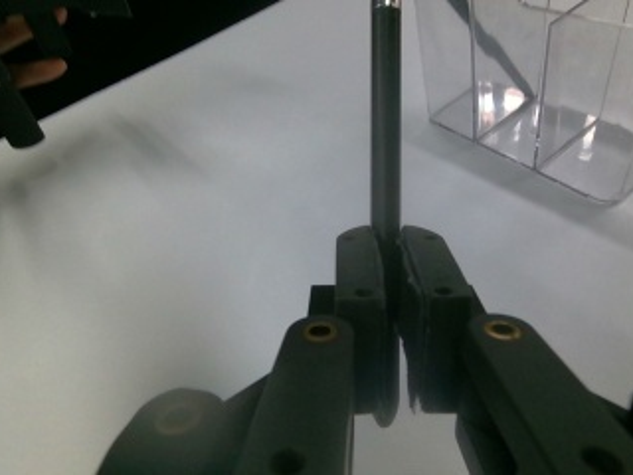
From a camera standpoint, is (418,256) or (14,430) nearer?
(418,256)

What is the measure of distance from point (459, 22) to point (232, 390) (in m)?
0.20

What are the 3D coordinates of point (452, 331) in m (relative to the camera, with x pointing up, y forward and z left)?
(-0.016, 0.072, -0.023)

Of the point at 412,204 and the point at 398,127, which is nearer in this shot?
the point at 398,127

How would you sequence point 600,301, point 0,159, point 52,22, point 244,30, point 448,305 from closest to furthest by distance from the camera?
point 448,305 < point 600,301 < point 52,22 < point 0,159 < point 244,30

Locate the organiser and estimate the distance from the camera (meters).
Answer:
(572,90), 0.171 meters

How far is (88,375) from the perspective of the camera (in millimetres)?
219

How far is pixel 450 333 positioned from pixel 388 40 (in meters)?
0.06

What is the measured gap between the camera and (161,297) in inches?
9.41

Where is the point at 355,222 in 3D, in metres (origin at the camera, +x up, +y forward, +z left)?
(0.008, 0.234, -0.021)

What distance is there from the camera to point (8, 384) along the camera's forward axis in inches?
9.00

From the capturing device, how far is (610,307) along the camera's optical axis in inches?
6.39

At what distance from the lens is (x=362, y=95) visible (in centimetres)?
31.5

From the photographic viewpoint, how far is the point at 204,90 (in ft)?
1.29

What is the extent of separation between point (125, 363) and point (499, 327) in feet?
0.65

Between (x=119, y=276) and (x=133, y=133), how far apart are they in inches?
6.46

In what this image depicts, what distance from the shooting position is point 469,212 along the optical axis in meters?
0.21

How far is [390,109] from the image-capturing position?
0.280ft
